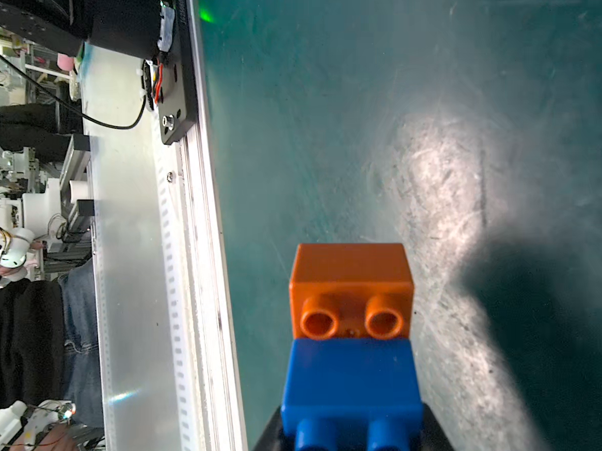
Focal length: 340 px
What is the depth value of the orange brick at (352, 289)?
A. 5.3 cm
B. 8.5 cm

B. 8.5 cm

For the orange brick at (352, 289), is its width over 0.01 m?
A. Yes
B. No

A. Yes

